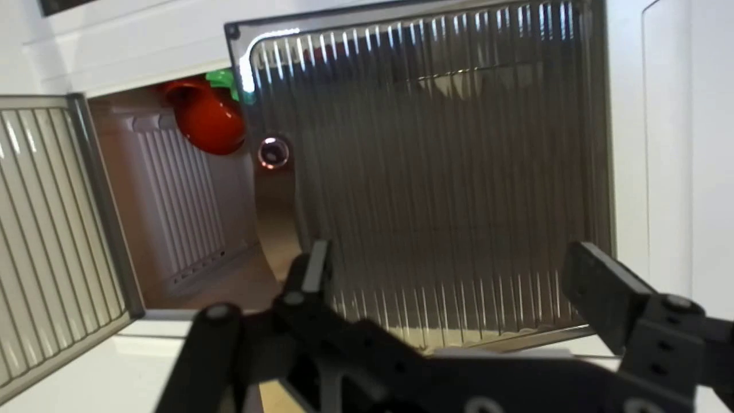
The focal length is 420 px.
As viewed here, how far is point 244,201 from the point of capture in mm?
632

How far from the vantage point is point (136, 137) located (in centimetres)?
43.9

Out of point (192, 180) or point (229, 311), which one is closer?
point (229, 311)

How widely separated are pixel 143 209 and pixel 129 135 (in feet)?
0.251

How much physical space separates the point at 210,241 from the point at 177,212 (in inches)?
2.94

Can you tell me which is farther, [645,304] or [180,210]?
[180,210]

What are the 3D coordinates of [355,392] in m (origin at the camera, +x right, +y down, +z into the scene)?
(-0.003, 0.043, 0.098)

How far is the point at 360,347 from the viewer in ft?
0.294

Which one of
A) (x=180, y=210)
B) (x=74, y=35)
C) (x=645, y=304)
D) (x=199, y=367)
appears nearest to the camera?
(x=199, y=367)

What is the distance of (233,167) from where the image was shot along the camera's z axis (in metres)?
0.606

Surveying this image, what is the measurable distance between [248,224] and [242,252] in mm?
44

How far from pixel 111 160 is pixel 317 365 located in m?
0.388

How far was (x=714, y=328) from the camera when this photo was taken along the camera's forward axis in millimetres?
114

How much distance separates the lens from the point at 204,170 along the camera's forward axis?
1.807ft

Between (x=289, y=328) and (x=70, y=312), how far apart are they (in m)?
0.330

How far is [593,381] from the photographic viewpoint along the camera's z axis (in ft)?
0.291

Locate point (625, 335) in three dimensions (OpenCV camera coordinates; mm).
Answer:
(77, 38, 126)

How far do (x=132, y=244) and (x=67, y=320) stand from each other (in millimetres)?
95

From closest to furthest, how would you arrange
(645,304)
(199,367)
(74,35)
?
(199,367) < (645,304) < (74,35)

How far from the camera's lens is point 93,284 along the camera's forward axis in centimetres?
36.6

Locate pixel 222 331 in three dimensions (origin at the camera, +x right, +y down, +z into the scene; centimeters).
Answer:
(-3.4, 2.9, 9.9)

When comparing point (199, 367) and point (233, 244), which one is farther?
point (233, 244)

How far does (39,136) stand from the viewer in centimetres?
33.1
